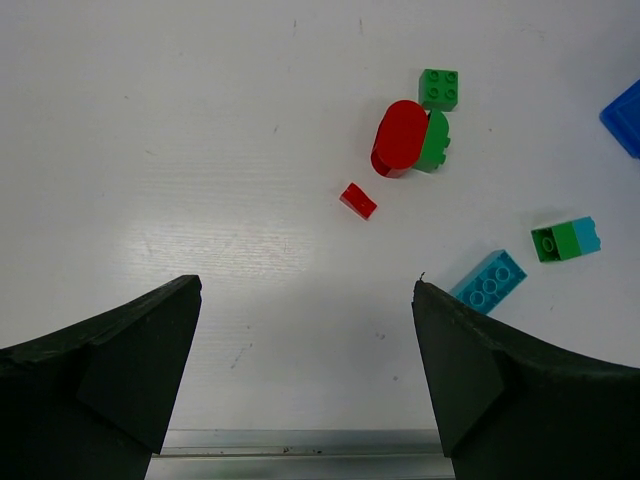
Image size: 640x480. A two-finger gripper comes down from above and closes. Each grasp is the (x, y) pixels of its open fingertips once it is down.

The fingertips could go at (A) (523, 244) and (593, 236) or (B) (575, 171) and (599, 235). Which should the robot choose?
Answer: A

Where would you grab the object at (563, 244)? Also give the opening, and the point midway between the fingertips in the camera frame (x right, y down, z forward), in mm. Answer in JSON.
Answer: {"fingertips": [[550, 213], [568, 268]], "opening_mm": 53, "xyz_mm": [223, -3, 363]}

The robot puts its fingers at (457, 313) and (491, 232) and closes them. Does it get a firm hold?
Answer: Yes

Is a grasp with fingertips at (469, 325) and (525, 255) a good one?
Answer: Yes

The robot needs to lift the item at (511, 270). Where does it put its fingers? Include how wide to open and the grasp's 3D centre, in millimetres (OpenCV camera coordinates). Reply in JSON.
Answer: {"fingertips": [[466, 259], [505, 303]], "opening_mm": 54, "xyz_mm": [151, 35, 357]}

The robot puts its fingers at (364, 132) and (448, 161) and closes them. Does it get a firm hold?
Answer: Yes

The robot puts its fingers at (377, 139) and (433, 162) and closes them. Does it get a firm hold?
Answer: No

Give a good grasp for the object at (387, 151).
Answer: [[369, 116], [443, 177]]

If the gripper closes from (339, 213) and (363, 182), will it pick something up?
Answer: Yes

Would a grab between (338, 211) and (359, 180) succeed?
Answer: Yes

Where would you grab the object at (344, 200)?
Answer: [[345, 219], [371, 186]]

